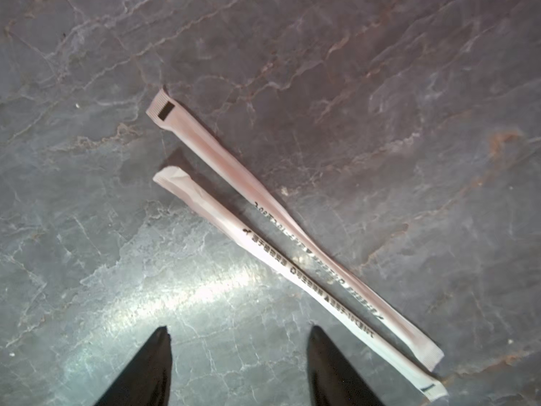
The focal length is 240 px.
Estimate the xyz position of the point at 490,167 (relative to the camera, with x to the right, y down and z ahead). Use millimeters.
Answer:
(128, -20, 165)

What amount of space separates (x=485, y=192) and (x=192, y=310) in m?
0.193

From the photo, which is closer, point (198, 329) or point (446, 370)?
point (198, 329)

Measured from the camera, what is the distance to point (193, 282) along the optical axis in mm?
148

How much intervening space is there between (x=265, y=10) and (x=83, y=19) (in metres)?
0.092

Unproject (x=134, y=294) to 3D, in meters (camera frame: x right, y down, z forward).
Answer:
(-0.086, 0.054, 0.142)

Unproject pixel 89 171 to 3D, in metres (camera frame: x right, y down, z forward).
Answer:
(-0.102, -0.016, 0.124)

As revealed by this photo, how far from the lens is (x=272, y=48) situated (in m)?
0.130

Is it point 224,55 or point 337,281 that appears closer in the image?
point 224,55

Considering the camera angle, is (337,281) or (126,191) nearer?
(126,191)

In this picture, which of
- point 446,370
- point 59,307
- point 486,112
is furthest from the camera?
point 446,370

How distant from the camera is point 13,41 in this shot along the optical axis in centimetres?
10.5

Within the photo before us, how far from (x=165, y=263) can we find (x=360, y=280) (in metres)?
0.125

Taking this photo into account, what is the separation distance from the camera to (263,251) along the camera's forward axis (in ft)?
0.494

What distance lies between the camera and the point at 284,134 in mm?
140

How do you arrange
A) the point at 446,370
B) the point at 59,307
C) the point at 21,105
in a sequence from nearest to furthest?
1. the point at 21,105
2. the point at 59,307
3. the point at 446,370

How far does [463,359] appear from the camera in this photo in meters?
0.194

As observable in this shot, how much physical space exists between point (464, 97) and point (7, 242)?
0.900ft

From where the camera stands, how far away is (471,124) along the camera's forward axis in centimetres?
15.7

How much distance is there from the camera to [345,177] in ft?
0.494

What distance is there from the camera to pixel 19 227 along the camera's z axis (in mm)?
122

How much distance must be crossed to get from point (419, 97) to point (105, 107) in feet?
0.566

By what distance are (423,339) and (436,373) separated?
32 mm
